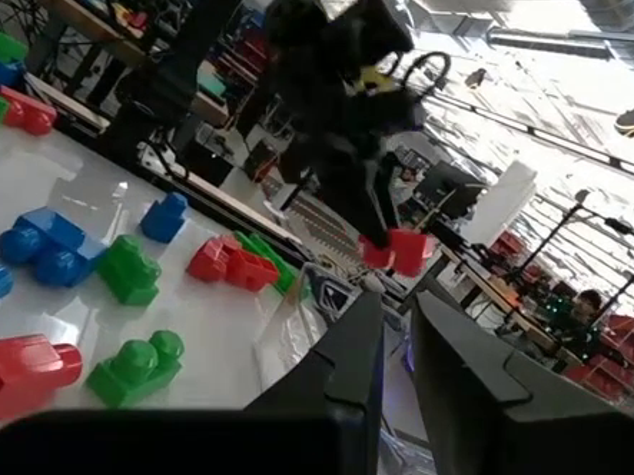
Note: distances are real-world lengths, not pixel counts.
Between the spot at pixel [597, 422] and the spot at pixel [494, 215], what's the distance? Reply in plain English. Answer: Around 173.1 inches, point to point.
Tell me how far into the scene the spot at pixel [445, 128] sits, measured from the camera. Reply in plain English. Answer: Depth: 208.1 inches.
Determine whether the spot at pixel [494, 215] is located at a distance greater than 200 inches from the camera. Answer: Nope.
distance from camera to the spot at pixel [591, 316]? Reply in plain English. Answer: About 129.6 inches from the camera.
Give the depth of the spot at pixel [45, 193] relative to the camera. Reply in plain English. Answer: Looks like 19.5 inches.
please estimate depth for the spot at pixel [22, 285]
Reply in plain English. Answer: Somewhere near 14.5 inches.
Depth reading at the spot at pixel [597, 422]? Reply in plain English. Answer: 1.5 inches, roughly.
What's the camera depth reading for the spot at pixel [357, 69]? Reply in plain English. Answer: Approximately 16.9 inches.
